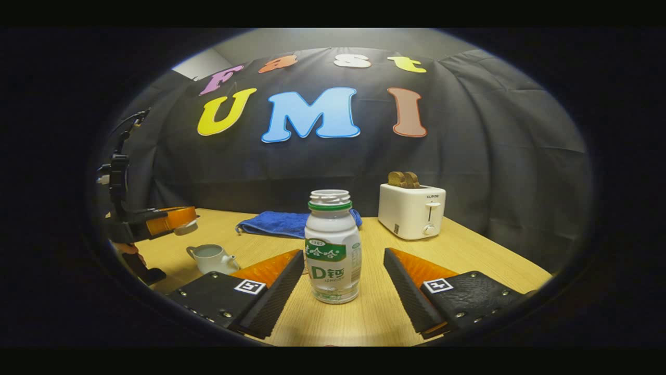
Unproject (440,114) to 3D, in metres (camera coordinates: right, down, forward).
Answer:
(0.446, -0.403, 0.423)

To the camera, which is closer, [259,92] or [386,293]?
[386,293]

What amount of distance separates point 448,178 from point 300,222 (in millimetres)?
575

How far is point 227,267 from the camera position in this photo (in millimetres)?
183

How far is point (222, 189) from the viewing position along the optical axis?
589 millimetres

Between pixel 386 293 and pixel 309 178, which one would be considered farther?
pixel 309 178

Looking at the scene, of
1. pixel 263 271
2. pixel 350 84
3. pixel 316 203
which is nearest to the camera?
pixel 263 271

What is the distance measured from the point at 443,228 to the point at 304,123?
0.62 m

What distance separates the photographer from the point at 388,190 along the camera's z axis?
426 millimetres

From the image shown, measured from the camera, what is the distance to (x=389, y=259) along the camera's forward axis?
0.13 meters

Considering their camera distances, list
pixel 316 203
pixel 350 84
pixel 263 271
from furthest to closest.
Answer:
pixel 350 84, pixel 316 203, pixel 263 271

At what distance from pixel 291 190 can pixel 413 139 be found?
497 millimetres

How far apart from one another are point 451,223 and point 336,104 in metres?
0.63

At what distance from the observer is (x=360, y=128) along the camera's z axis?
1.588 feet

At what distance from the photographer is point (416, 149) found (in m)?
0.48

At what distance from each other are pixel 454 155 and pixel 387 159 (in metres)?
0.31

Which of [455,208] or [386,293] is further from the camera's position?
[455,208]

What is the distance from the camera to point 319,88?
0.45 metres

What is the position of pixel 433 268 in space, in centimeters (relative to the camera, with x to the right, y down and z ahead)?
(7.8, 6.0, 9.1)

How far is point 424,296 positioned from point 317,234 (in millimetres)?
112

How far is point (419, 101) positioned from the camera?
422mm

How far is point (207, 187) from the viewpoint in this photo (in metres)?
0.60

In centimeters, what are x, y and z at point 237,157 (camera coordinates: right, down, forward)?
(-40.4, -20.3, 54.6)
